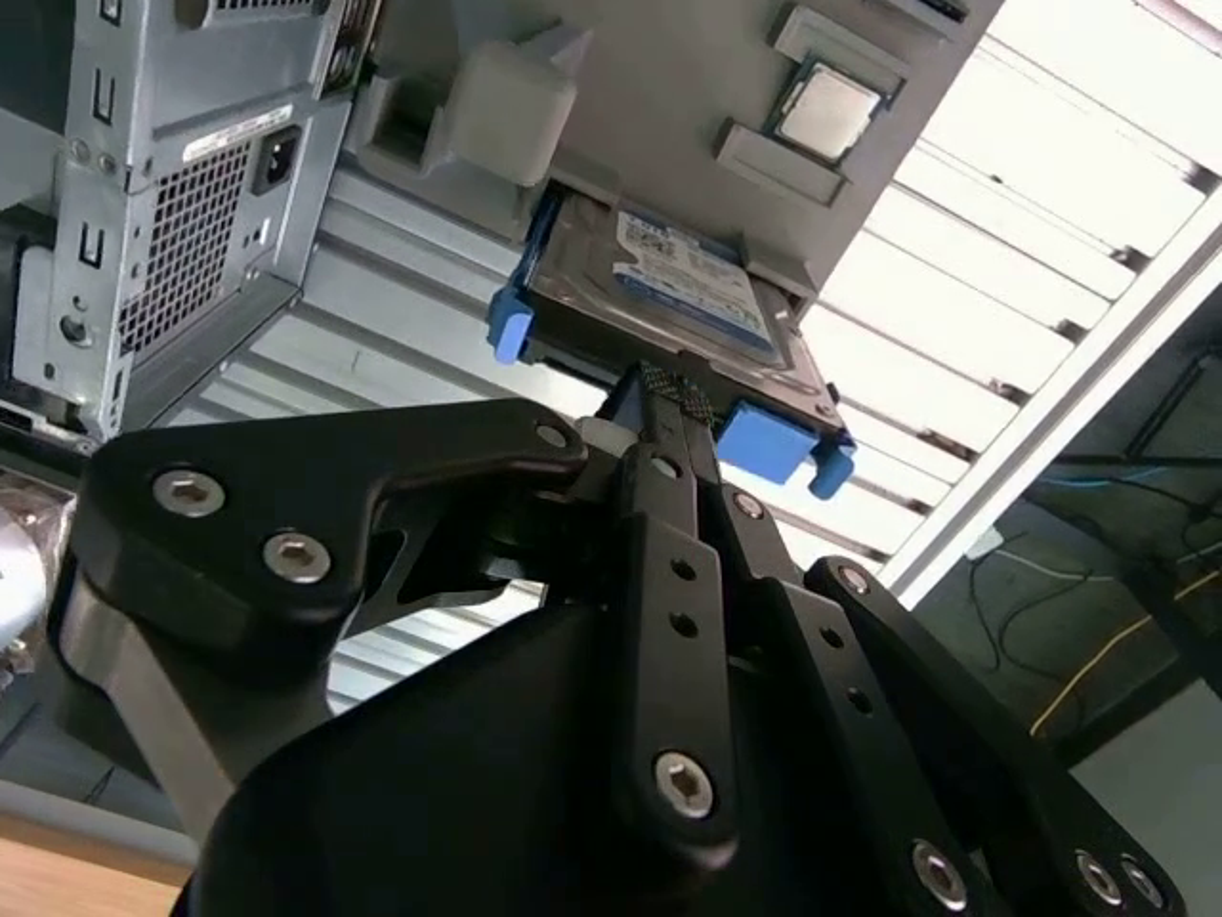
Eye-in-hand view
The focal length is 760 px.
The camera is 36 cm above the tabletop.
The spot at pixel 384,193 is 0 cm above the tabletop.
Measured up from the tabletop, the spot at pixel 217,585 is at 31 cm.
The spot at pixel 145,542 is 31 cm above the tabletop.
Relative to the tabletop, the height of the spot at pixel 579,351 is 16 cm.
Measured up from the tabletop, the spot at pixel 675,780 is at 32 cm.
